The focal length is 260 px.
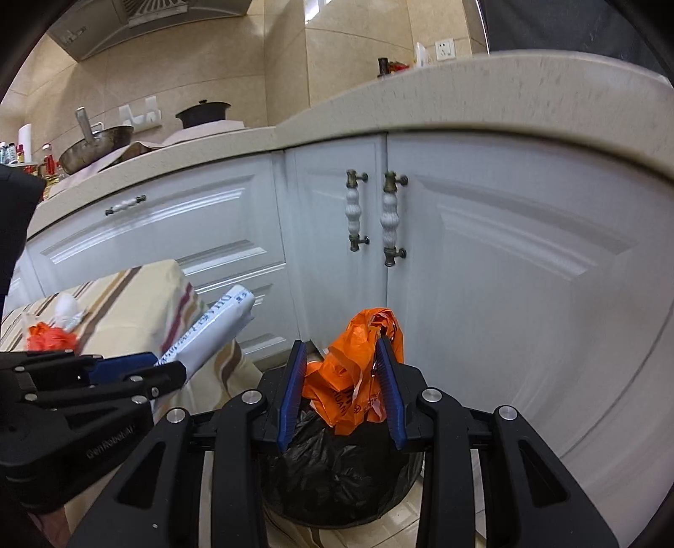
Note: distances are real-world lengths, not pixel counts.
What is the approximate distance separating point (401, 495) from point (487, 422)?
12.08 inches

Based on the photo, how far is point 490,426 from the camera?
0.208 ft

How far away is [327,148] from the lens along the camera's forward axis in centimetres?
40.9

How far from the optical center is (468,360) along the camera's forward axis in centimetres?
27.3

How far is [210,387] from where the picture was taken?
1.037 feet

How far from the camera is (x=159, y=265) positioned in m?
0.375

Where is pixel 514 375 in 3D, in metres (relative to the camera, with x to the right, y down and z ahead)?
(0.181, 0.096, 0.214)

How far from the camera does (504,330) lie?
0.218 m

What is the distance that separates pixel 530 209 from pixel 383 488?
16.48 inches

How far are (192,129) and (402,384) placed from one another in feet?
2.818

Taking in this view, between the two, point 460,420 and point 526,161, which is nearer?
point 460,420

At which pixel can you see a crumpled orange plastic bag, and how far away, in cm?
[353, 379], 10.7 cm

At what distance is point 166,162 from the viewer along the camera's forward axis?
0.448 metres

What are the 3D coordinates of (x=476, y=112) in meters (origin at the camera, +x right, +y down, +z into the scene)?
(0.104, -0.131, 0.146)

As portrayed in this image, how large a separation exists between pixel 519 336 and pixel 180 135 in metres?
0.898

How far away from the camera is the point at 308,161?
498 millimetres

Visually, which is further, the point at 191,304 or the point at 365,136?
the point at 191,304

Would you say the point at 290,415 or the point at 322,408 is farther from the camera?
the point at 322,408
